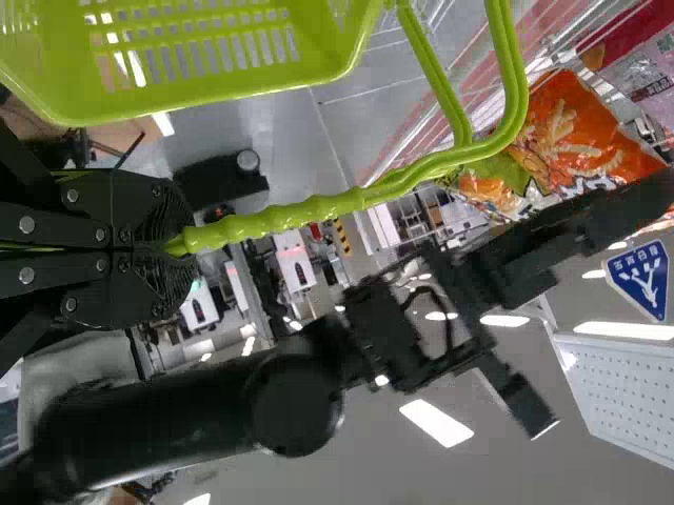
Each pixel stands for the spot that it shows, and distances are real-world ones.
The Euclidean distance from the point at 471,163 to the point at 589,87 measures 17.2 cm.
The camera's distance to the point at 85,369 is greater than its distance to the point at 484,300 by 110.9 cm.
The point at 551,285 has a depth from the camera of 30.4 cm.
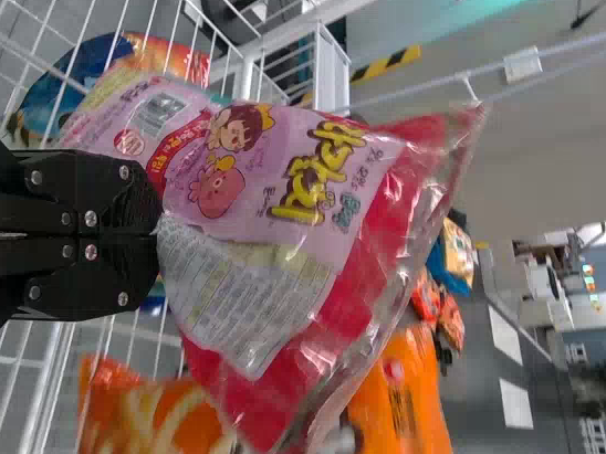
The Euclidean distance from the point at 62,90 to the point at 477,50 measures 169.7 cm.
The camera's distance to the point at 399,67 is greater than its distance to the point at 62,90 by 154.0 cm.
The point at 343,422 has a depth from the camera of 23.0 cm.
